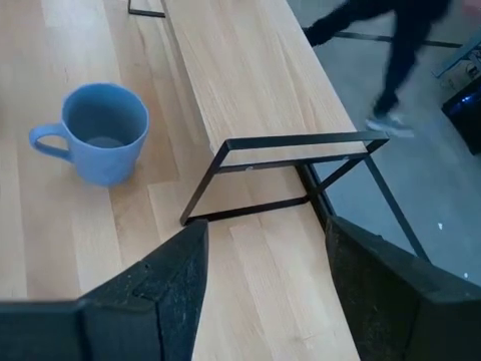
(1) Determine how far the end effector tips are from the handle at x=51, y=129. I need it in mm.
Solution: My estimate: 295mm.
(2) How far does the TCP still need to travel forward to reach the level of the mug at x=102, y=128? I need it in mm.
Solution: Around 305mm forward.
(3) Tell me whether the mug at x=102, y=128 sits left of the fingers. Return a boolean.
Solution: True
